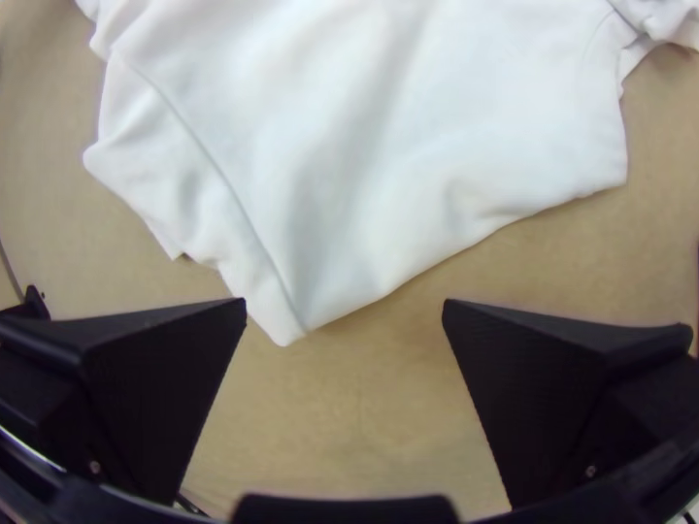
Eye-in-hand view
Depth reading at the spot at x=314, y=337 in cm?
17
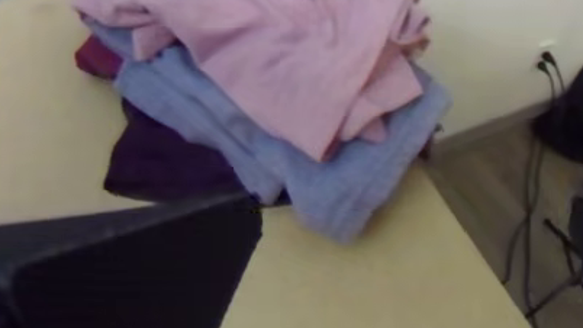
Depth reading at the spot at x=386, y=141 in cm?
33
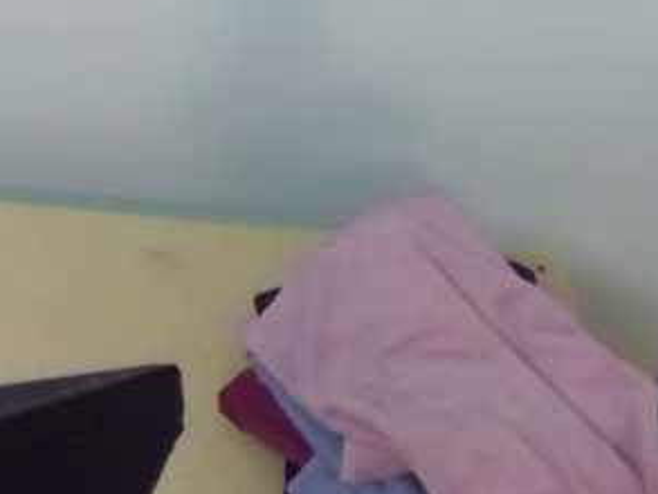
Depth reading at the spot at x=522, y=7 in cm?
55
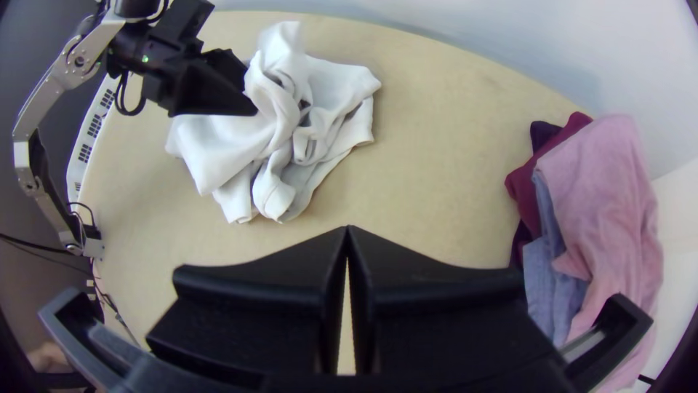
Depth reading at the spot at x=157, y=160 in cm?
37
